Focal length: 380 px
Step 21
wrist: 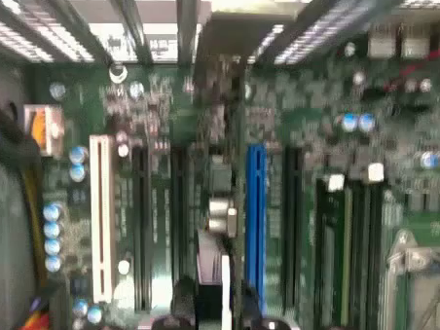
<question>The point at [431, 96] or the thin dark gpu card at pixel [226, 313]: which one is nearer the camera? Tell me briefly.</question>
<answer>Closer: the thin dark gpu card at pixel [226, 313]</answer>
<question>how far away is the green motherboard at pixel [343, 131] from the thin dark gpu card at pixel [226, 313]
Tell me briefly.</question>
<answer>About 172 mm.</answer>
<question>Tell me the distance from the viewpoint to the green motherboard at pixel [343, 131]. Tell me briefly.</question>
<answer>260 mm or so.</answer>
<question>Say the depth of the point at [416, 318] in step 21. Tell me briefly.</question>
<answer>269 mm or so.</answer>
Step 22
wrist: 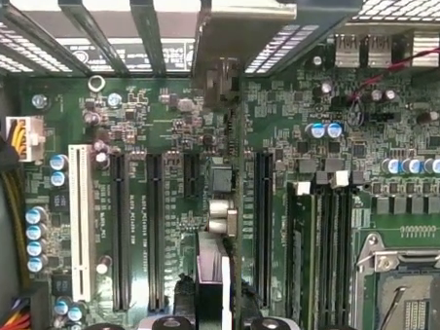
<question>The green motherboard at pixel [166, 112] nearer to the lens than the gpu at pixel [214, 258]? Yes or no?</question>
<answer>no</answer>
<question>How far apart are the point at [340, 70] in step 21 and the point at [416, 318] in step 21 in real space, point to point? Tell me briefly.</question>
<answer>Roughly 178 mm in a straight line.</answer>
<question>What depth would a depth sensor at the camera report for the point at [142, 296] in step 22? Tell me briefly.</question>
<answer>It's roughly 219 mm from the lens.</answer>
